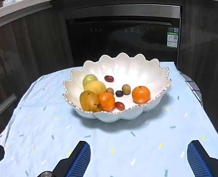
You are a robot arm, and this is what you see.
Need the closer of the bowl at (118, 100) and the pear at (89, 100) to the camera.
pear
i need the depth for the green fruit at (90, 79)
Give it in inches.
18.2
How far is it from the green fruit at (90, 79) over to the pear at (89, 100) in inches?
4.4
